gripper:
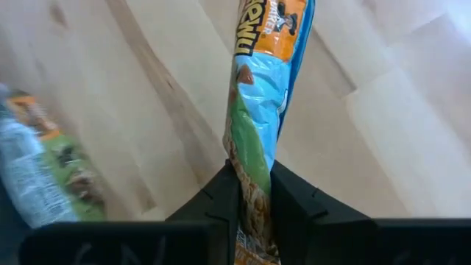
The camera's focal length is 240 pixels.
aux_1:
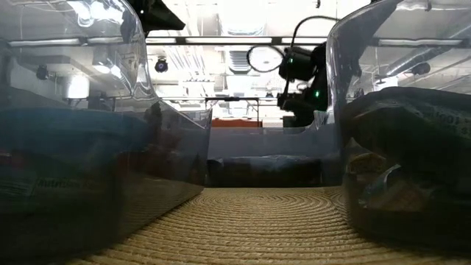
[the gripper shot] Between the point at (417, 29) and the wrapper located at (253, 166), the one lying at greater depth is the point at (417, 29).
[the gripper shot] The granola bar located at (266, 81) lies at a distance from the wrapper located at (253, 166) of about 31 mm.
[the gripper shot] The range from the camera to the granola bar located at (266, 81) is 87 mm.
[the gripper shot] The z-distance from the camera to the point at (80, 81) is 164 mm.
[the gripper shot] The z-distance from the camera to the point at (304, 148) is 147 mm.
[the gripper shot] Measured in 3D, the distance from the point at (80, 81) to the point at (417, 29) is 224 mm.
